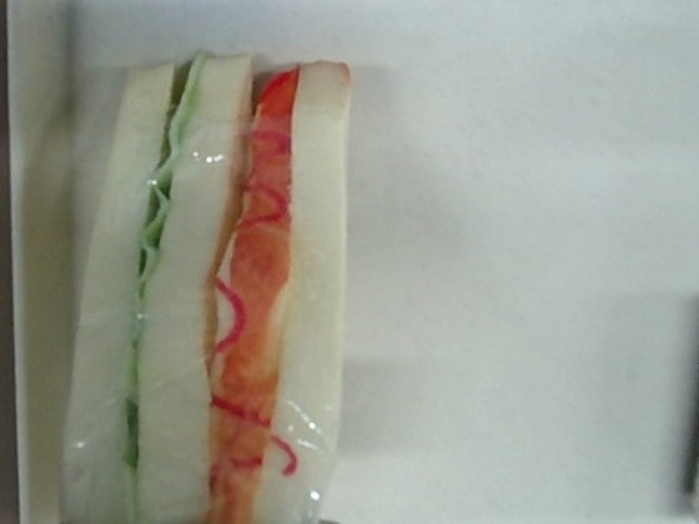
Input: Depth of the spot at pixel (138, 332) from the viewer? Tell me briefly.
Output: Estimated at 11.7 centimetres.
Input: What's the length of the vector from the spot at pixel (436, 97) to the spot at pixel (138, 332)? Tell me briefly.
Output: approx 9.9 centimetres
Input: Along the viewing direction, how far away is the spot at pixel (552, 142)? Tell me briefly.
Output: Depth: 18.6 centimetres.
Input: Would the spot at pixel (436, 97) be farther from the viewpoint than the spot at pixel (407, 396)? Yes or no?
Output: no
